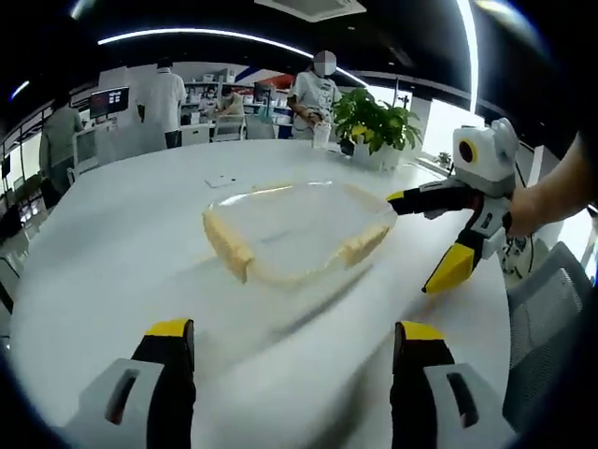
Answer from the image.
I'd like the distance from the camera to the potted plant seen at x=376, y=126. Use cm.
61.0 cm
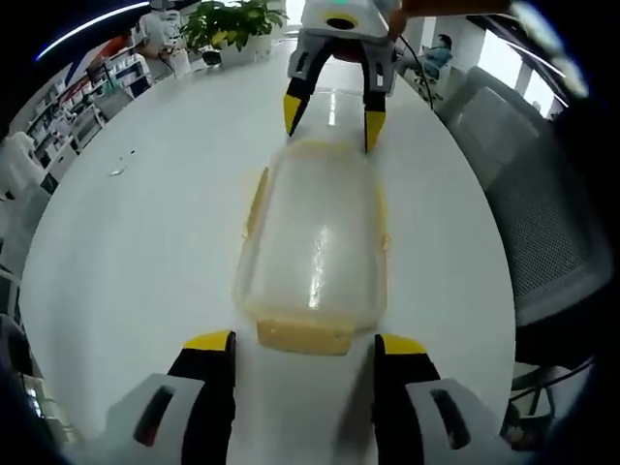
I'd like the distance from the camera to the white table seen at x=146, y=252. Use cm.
16.3 cm
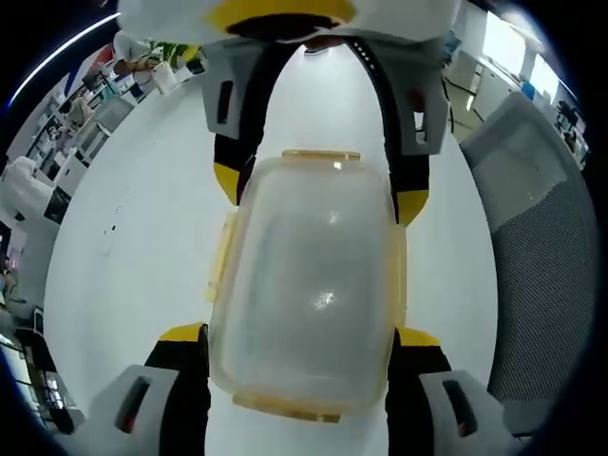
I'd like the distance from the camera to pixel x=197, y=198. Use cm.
24.1 cm
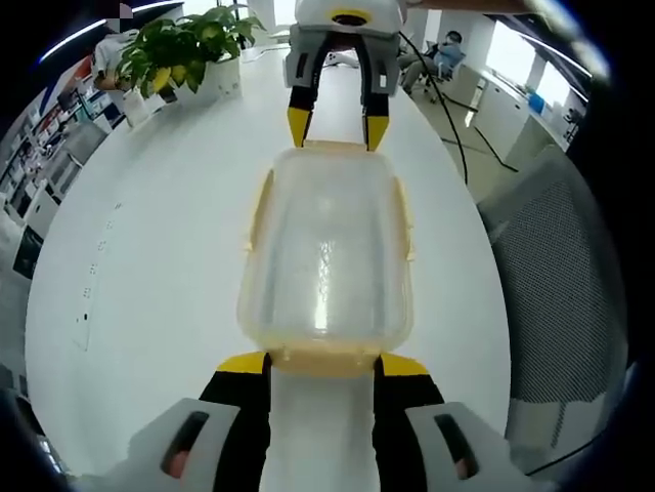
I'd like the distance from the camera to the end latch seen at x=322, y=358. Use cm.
10.8 cm
